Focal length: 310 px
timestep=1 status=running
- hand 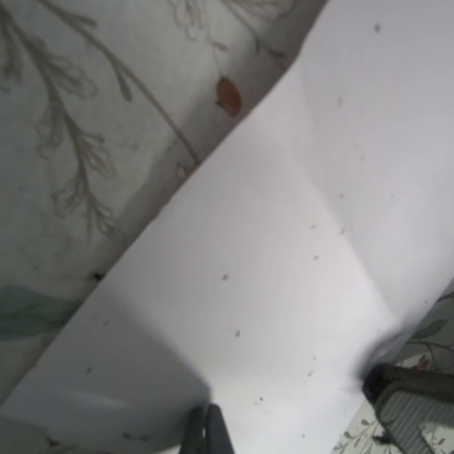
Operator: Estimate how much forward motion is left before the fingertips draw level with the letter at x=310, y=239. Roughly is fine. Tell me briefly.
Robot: Roughly 2 centimeters ahead of the tips.
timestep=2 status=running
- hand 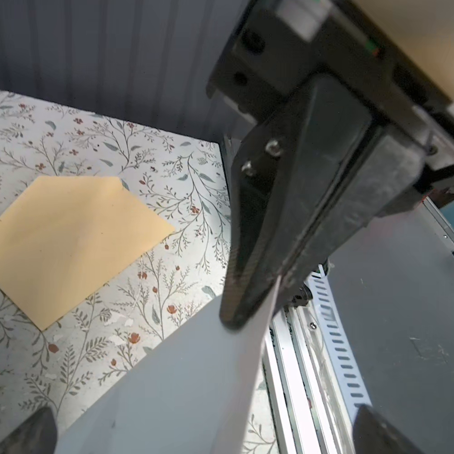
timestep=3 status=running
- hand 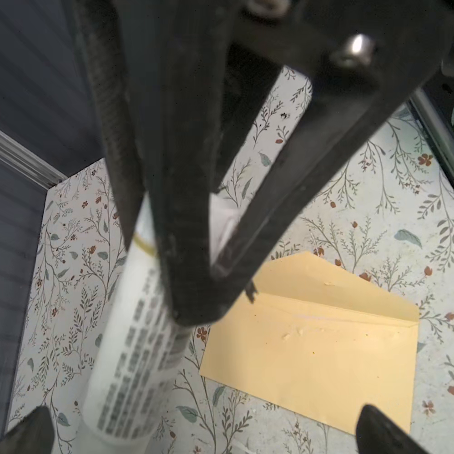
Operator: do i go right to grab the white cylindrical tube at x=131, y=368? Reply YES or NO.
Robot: NO
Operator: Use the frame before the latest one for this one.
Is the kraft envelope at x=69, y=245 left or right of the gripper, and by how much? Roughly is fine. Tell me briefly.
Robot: Around 16 centimeters left.
